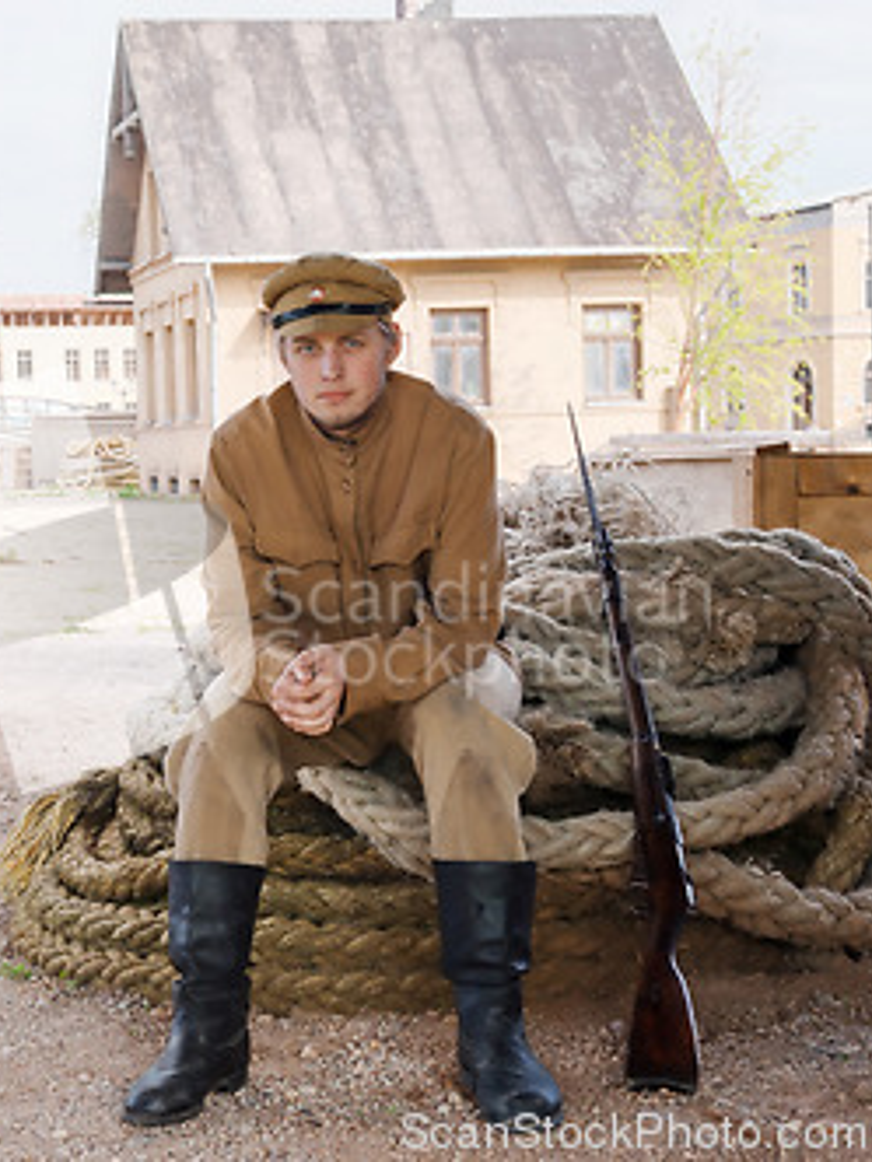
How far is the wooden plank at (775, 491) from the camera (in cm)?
419.9
